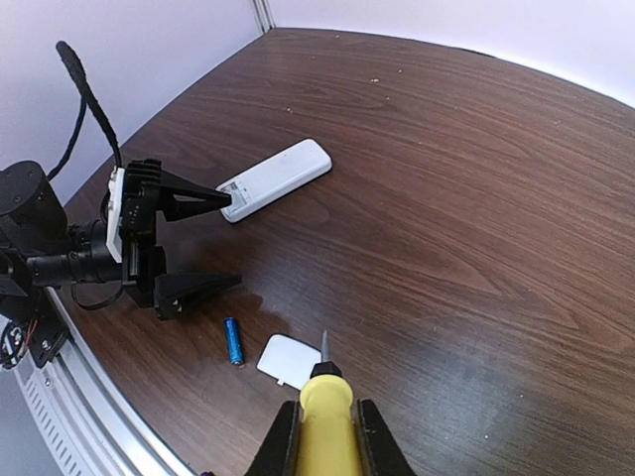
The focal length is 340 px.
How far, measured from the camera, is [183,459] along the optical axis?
227 millimetres

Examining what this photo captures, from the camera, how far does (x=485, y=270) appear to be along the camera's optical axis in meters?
0.277

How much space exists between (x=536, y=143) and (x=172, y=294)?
0.432 m

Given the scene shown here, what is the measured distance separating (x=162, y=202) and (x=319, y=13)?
1.923ft

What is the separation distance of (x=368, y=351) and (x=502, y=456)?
0.459ft

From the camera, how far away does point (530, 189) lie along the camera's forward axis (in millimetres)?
316

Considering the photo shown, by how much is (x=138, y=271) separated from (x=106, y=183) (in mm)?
316

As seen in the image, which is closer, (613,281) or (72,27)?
(613,281)

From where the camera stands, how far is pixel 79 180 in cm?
49.2

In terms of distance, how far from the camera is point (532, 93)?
0.409 metres

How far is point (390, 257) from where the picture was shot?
0.995 feet

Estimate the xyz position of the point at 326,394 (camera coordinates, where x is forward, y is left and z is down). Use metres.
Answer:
(0.102, -0.002, 0.052)

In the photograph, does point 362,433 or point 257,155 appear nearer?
point 362,433

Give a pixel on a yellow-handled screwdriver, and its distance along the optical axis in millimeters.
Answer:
[325,402], 87 millimeters

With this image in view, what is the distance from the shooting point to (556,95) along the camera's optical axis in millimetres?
400

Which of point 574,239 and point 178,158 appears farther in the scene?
point 178,158

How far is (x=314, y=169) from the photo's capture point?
36.2 centimetres

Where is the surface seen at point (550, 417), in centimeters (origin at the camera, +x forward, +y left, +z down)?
(19.5, -17.8, 14.2)
